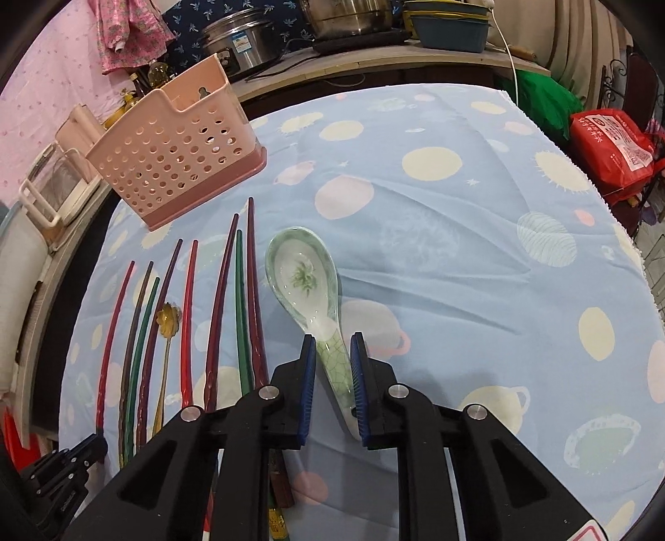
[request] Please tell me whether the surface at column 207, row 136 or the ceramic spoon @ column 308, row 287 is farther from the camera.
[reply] the surface at column 207, row 136
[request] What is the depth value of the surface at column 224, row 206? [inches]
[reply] 9.4 inches
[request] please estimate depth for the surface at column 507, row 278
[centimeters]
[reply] 12.5 centimeters
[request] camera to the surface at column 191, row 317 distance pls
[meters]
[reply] 0.175 meters
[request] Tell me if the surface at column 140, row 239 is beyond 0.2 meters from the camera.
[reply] yes
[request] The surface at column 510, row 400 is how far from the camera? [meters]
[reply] 0.094 meters
